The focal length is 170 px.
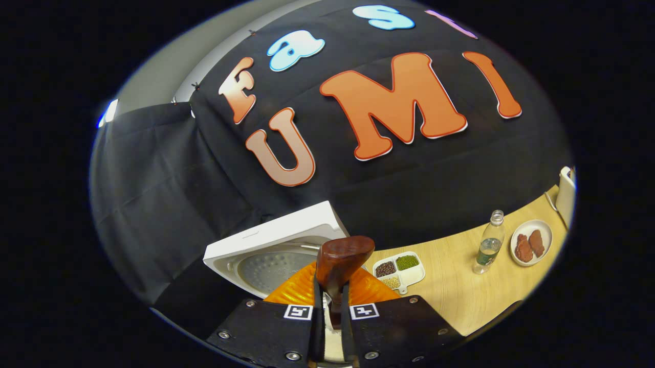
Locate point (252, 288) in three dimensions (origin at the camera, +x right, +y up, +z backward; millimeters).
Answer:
(-143, -214, -226)

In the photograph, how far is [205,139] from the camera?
1.871 ft

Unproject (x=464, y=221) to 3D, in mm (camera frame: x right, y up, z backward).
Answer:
(489, -137, -425)

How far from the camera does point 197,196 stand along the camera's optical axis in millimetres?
570

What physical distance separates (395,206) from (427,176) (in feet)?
0.505

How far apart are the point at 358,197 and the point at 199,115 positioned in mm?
842

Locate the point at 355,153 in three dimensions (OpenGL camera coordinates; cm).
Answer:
(7.9, 11.4, -47.2)

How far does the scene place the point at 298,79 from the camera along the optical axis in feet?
1.356

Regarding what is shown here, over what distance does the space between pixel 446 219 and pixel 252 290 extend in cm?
60.9

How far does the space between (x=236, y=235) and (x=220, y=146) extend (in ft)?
2.100

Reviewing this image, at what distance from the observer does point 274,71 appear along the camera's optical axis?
0.422 m

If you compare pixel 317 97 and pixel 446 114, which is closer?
pixel 446 114

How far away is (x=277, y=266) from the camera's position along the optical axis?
19.7cm

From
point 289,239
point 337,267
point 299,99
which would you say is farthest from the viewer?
point 299,99

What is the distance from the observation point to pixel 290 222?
17.0 cm

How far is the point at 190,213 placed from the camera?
538 mm

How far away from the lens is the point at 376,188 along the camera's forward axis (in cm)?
50.4

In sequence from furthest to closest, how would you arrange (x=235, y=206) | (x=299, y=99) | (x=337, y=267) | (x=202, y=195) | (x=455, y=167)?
(x=235, y=206)
(x=202, y=195)
(x=299, y=99)
(x=455, y=167)
(x=337, y=267)

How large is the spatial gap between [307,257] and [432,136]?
17.53 inches

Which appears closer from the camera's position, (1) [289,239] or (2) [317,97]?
(1) [289,239]

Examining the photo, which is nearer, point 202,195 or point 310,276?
point 310,276

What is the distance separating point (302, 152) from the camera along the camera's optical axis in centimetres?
52.9

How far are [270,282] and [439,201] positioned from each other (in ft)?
1.723
